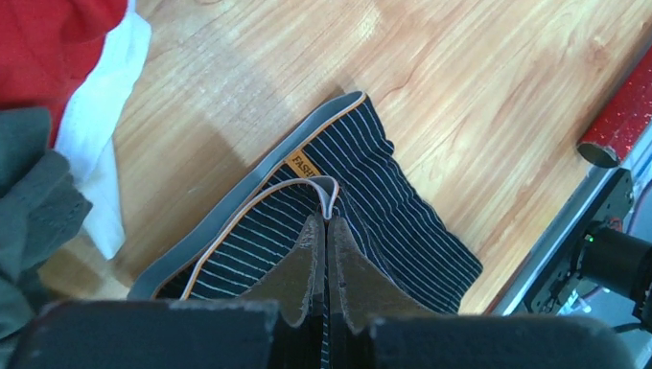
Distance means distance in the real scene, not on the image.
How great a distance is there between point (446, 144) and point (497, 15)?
0.095 m

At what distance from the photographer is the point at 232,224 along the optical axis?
0.204 meters

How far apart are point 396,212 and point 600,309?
45.5 centimetres

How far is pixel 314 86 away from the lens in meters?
0.223

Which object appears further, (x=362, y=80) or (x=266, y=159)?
(x=362, y=80)

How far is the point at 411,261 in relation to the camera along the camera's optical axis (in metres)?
0.302

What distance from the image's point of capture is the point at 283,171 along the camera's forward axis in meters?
0.219

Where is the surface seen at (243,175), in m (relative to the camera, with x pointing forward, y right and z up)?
(0.217, -0.043, 0.005)

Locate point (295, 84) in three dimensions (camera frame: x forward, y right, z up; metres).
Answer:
(0.217, -0.016, 0.052)

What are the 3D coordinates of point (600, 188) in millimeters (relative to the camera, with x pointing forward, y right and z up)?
(447, 301, -4)

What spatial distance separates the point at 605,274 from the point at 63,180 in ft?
1.588

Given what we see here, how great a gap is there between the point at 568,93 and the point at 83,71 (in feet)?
1.224

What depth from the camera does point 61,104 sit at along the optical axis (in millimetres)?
138

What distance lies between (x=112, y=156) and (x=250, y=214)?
0.223 feet

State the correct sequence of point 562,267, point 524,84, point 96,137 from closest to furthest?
point 96,137
point 524,84
point 562,267

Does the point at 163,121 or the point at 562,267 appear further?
the point at 562,267

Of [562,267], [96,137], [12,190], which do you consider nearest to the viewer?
[12,190]

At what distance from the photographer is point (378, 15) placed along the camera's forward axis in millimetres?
231

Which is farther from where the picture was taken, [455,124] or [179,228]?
[455,124]

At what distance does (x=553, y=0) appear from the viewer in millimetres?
311

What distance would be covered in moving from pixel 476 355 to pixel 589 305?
605 mm

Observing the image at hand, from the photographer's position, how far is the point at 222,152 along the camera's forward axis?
207 millimetres

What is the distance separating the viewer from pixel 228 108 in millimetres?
201
